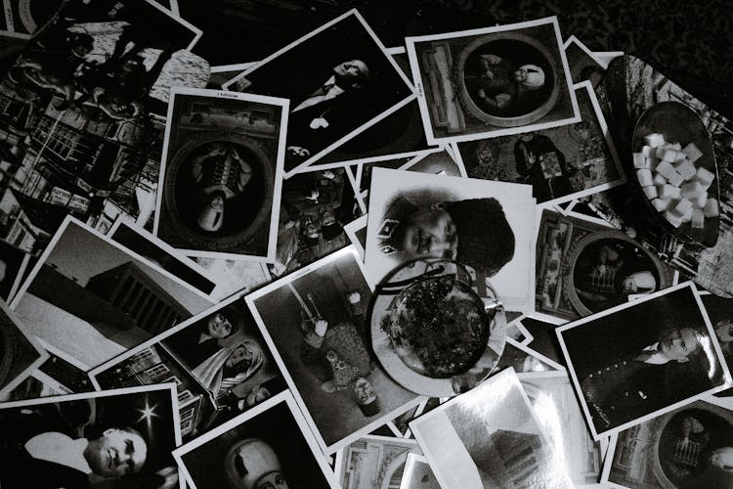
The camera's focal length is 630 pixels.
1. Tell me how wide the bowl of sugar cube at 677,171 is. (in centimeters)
7.0
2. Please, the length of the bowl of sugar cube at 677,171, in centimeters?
12.5
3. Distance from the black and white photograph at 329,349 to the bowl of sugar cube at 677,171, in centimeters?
33.5
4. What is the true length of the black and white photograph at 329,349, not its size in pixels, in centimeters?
14.9
